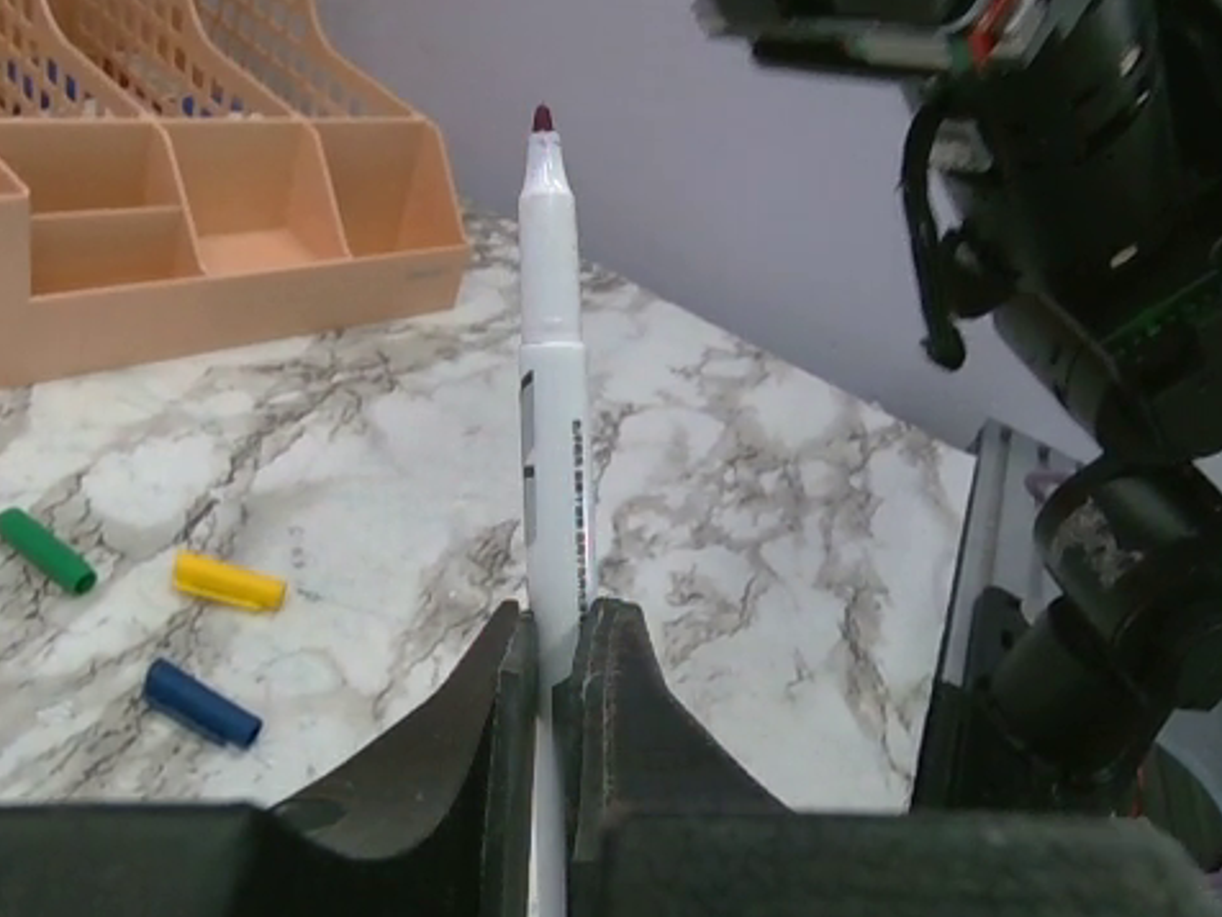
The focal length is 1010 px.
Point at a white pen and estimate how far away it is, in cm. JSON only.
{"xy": [555, 440], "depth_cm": 14.0}
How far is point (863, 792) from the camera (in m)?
0.407
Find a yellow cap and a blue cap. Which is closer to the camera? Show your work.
Yellow cap: pixel (229, 579), depth ≈ 37.0 cm
Blue cap: pixel (201, 705), depth ≈ 32.5 cm
Depths: 32.5 < 37.0
Closer: blue cap
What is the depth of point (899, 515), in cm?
58.8
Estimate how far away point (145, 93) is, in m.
0.610
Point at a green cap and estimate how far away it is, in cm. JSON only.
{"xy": [42, 550], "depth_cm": 35.1}
